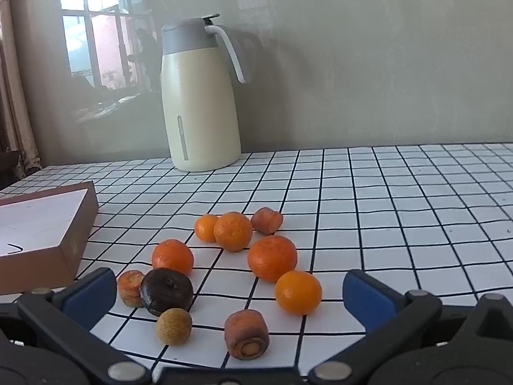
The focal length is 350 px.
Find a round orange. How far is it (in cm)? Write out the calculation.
Pixel: (298, 291)
Edge pixels: (274, 290), (322, 295)
Apparent size = sqrt((322 - 274)^2 + (295 - 290)^2) = 48 px
Physical size ≈ 3.6 cm
Distance from the camera = focal length * physical size / apparent size = 350 * 3.6 / 48 = 26.2 cm
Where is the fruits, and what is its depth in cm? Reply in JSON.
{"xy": [271, 259], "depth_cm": 28.8}
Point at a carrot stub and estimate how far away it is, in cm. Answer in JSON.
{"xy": [248, 334], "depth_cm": 21.0}
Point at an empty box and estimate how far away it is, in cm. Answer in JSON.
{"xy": [5, 232], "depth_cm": 46.3}
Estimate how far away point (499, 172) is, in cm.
42.9
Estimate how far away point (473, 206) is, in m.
0.356
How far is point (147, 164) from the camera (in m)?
0.725
